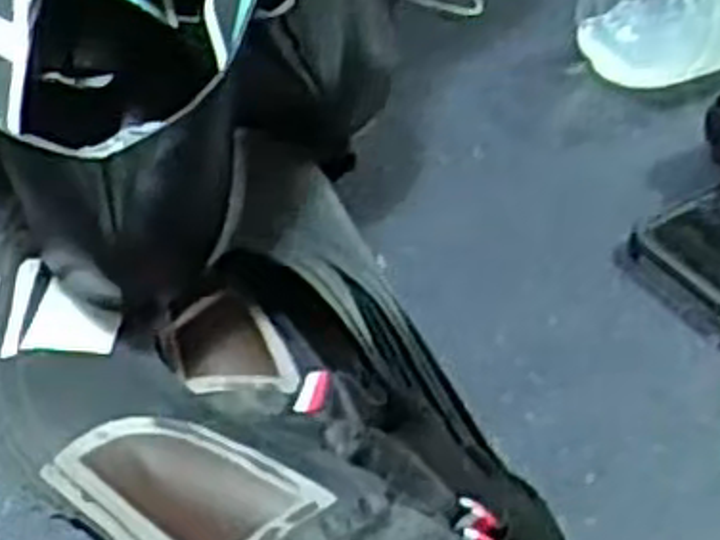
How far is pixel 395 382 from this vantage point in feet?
1.26

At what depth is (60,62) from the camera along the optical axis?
0.53 m

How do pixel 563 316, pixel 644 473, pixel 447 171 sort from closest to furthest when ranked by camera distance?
pixel 644 473
pixel 563 316
pixel 447 171

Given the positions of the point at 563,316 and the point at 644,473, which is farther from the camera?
the point at 563,316

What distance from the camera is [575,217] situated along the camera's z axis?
21.05 inches

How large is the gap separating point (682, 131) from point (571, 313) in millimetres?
133

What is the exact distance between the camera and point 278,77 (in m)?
0.46

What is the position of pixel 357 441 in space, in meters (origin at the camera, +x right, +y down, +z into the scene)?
(-0.001, 0.050, 0.367)

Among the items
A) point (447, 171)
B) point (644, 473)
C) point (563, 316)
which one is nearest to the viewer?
point (644, 473)

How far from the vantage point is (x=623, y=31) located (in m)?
0.59

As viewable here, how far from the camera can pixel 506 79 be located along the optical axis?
60.4cm

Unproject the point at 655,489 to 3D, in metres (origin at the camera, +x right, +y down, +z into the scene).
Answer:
(0.096, 0.072, 0.435)

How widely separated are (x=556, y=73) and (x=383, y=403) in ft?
0.91

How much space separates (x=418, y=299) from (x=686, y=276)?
0.10m

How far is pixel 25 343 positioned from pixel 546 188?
24.2 centimetres

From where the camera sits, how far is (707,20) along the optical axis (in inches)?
23.23

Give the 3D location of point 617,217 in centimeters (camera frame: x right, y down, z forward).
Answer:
(10.3, -2.2, 53.2)

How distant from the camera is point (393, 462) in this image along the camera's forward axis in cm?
35.6

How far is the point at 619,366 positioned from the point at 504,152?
130 millimetres

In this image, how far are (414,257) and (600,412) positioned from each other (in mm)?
98

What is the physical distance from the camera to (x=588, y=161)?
563 millimetres
